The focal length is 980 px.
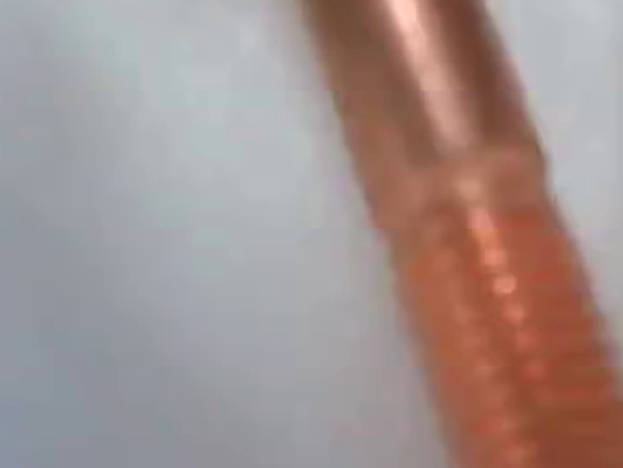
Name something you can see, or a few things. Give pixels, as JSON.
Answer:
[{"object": "bolt", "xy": [402, 95]}]

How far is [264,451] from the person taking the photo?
15.2 cm

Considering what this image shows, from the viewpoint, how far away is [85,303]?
0.139 m

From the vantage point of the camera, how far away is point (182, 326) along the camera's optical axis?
14.1 cm

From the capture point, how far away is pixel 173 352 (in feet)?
0.469

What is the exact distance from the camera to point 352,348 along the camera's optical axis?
14.3 cm

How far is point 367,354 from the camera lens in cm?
14.4

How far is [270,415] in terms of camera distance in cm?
14.9

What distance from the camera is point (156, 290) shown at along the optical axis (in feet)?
0.452

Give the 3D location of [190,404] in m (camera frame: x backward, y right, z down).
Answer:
(-0.148, -0.018, 0.025)

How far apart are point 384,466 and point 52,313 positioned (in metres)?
0.055

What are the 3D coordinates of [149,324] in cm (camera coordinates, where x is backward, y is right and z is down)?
(-14.1, -2.3, 1.3)
